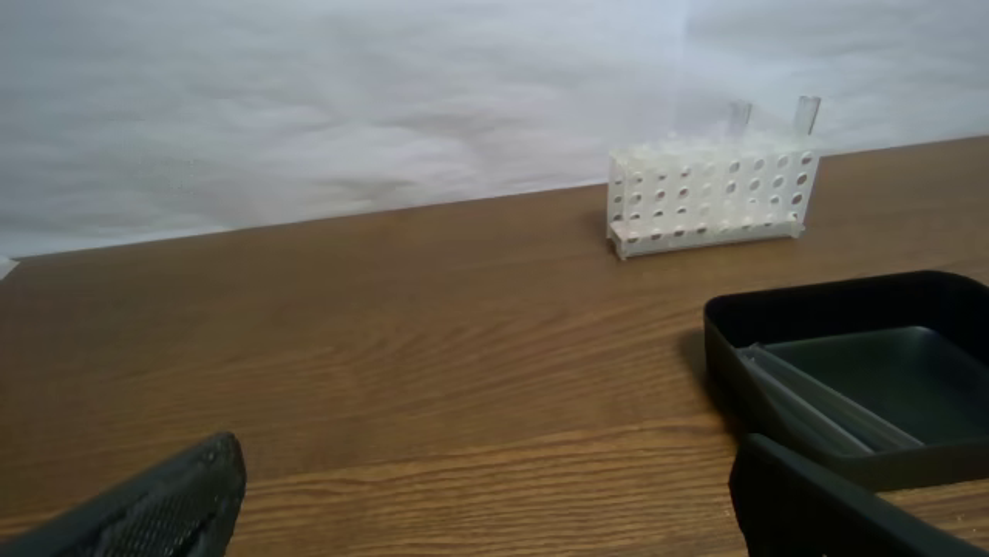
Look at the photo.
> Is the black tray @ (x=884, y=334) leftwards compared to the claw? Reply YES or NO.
NO.
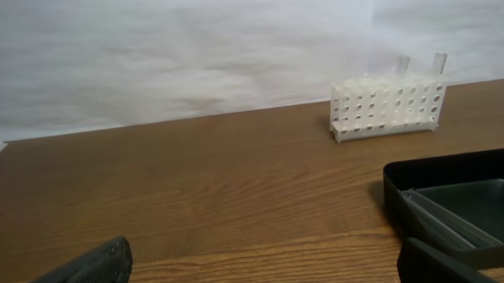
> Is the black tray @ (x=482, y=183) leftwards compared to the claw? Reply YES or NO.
NO.
